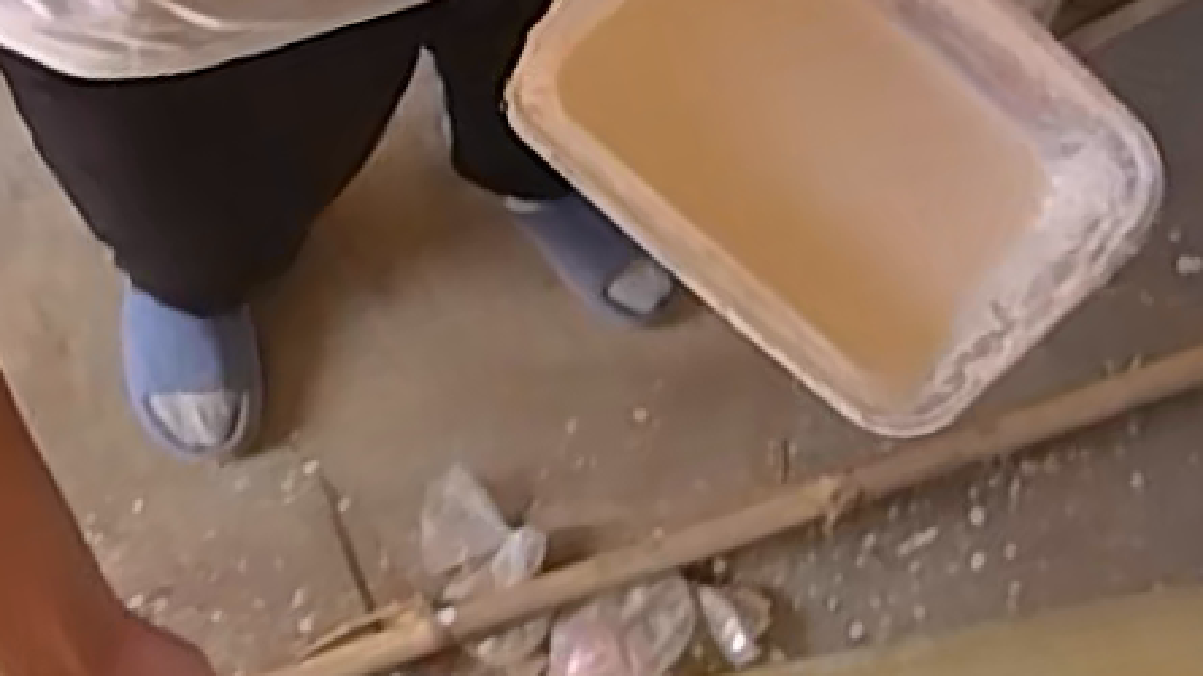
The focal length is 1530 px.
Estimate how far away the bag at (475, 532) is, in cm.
141.6
